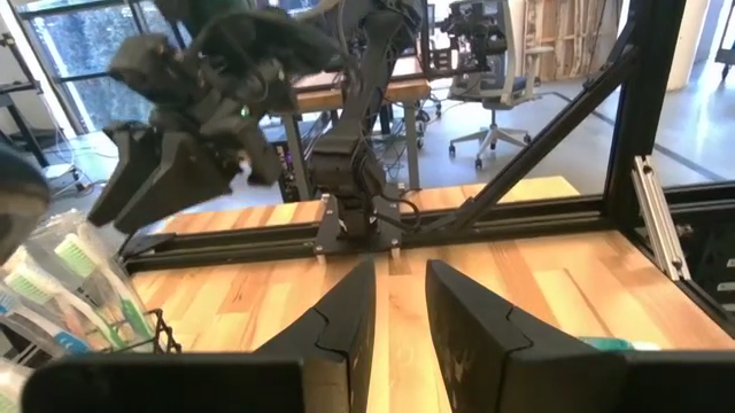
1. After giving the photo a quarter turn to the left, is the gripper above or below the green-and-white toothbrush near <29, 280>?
above
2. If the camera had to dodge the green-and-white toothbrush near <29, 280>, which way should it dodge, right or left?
right
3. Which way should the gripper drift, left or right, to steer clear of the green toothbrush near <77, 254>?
right
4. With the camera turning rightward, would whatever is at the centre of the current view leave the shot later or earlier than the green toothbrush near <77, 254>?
later
